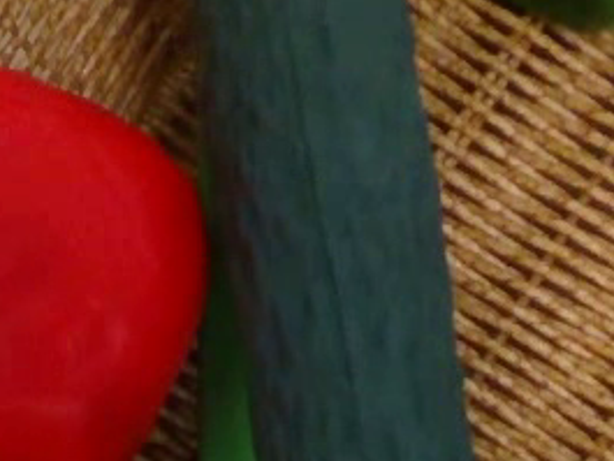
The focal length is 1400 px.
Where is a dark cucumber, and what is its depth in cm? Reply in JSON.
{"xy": [341, 313], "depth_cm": 21.6}
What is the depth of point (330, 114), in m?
0.224
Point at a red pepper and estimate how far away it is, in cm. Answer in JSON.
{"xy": [8, 290], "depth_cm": 22.9}
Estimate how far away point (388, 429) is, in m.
0.211
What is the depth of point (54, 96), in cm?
23.9
